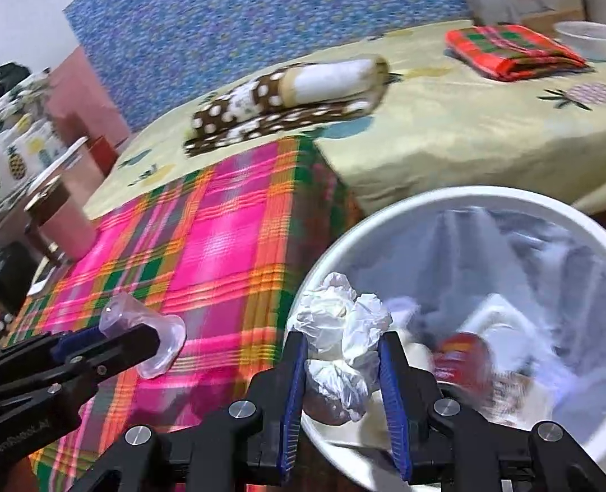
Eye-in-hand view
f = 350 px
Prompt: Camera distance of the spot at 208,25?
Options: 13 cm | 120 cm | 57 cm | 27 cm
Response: 120 cm

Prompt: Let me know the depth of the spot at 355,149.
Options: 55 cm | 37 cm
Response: 55 cm

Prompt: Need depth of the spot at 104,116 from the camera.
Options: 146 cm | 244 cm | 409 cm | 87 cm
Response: 146 cm

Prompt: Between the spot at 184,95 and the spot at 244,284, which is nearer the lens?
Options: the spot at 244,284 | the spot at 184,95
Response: the spot at 244,284

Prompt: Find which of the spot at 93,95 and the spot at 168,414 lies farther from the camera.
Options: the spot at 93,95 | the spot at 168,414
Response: the spot at 93,95

